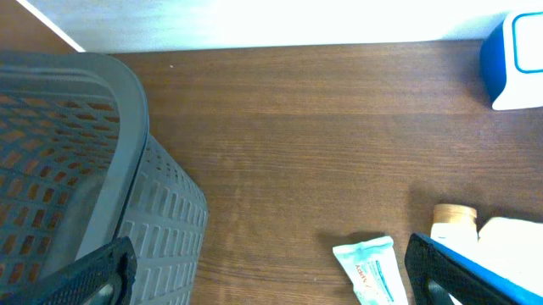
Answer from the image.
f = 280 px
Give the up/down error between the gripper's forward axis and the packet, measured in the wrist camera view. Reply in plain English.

From the hand camera's perspective, the packet is offset from the gripper centerline by 21.0 cm down.

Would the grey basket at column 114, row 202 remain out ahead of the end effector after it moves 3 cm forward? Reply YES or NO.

YES

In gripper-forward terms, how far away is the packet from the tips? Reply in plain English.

Only counting the approach direction, the packet is forward of the fingertip plane by 19.1 cm.

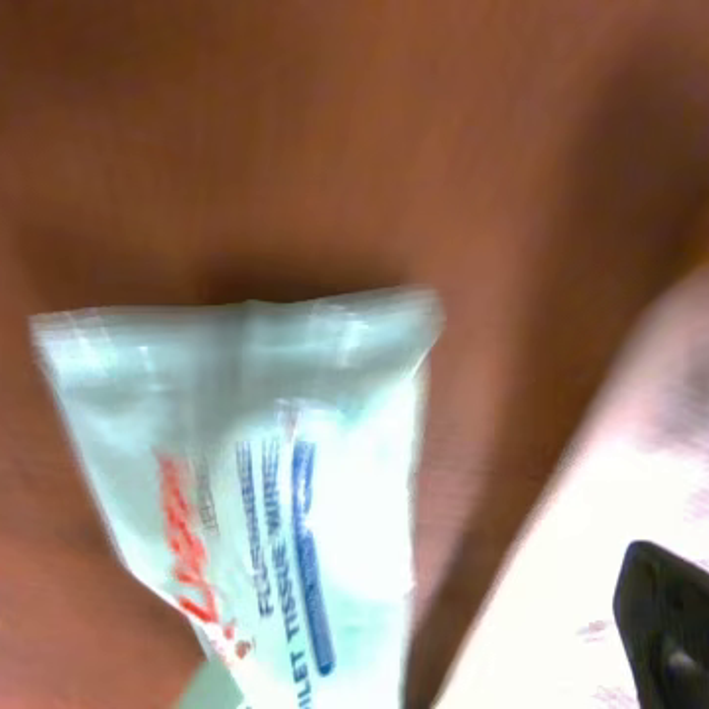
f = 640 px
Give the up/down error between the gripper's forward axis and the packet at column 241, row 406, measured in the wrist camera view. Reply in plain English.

From the hand camera's perspective, the packet at column 241, row 406 is offset from the gripper centerline by 1.3 cm up.

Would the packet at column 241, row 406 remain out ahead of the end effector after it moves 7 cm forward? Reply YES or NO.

NO

